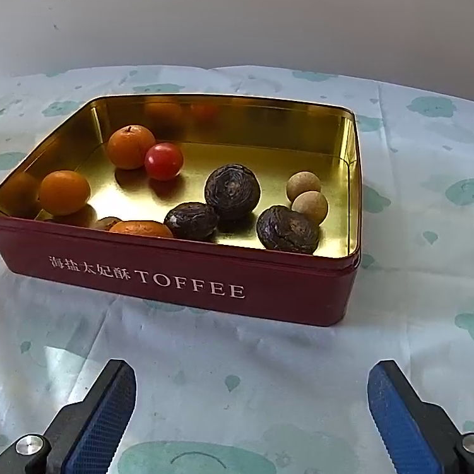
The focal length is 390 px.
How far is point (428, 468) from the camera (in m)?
0.07
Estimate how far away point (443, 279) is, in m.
0.23
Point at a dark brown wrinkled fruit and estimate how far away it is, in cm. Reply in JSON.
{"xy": [230, 189], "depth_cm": 25.6}
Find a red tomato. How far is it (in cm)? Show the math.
Location: (163, 161)
Edge pixels: (144, 161), (183, 161)
Size in pixels = 183 - 144 = 39 px
Real size ≈ 3.1 cm
Depth = focal length × real size / size in pixels = 390 × 3.1 / 39 = 31.0 cm
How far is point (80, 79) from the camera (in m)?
0.49
